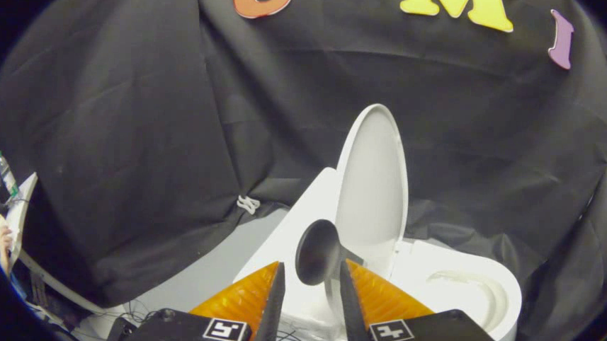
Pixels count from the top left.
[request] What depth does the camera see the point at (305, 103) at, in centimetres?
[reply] Around 95.8 cm
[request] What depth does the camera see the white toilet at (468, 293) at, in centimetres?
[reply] Around 38.3 cm
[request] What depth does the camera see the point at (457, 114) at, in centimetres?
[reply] Around 67.6 cm
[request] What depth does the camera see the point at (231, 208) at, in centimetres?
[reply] Around 122.1 cm
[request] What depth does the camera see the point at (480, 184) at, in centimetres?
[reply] Around 77.2 cm
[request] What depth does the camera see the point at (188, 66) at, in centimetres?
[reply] Around 86.6 cm
